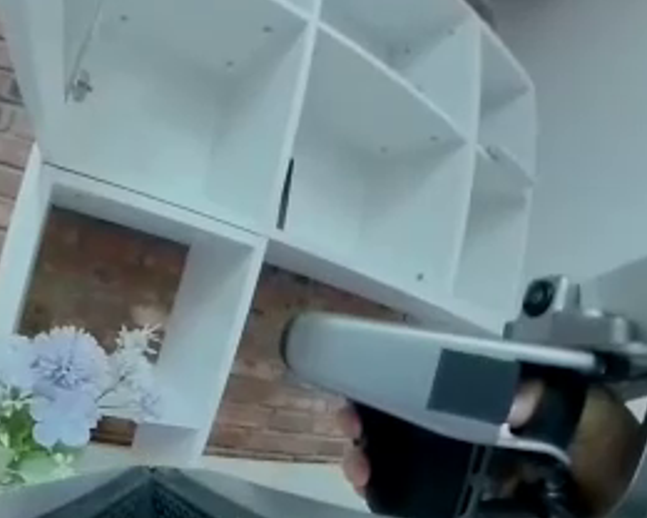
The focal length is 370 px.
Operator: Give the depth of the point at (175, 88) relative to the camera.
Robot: 614 mm
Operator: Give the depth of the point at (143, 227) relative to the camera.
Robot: 551 mm
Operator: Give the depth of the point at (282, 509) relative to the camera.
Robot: 84 mm
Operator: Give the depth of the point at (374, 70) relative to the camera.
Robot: 610 mm
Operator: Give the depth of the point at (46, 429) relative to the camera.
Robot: 180 mm
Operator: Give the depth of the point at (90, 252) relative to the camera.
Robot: 579 mm
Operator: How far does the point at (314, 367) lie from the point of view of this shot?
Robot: 124 mm
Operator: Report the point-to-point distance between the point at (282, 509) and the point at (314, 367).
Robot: 48 mm
